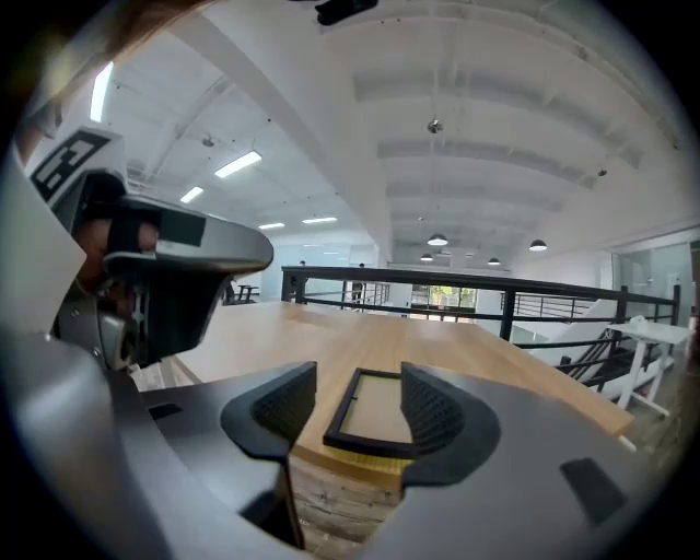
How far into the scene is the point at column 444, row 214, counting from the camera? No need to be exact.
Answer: Around 427cm.
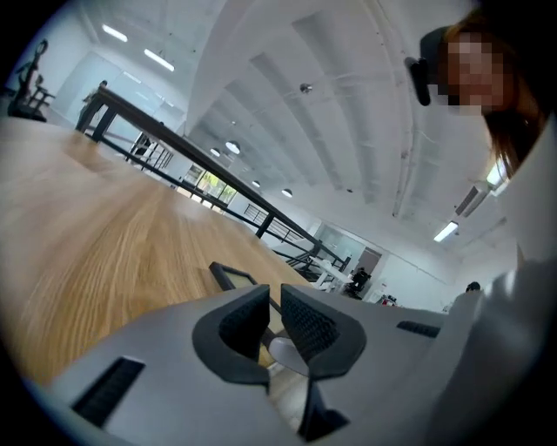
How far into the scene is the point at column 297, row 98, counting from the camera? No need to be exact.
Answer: Around 242cm.
